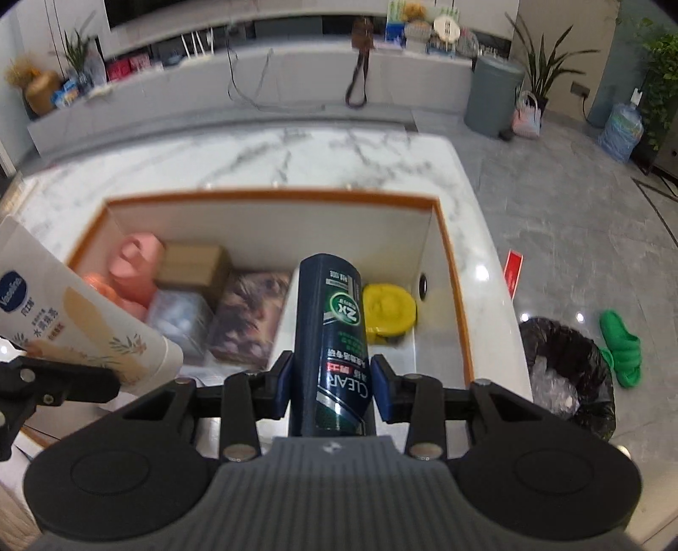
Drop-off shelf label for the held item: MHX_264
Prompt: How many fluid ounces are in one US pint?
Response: There are 16 US fluid ounces in one US pint.

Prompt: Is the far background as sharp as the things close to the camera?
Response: No, the far background looks softer and blurrier than the nearby objects.

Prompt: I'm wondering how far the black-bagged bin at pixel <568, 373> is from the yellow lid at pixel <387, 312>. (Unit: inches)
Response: Somewhere around 18.5 inches.

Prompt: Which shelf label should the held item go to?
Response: Shelf label MHX_264

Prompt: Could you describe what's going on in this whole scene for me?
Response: A black gripper is holding a dark bottle over an open white box with an orange-brown rim, which sits on a marble-patterned table. The box holds several small items, and a pale tube is at the left. Behind the table is a room with a grey tiled floor, potted plants and a long white ledge.

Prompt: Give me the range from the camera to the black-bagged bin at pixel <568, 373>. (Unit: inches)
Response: Roughly 18.4 inches from the viewpoint.

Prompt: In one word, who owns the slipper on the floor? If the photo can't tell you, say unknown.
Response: Unknown

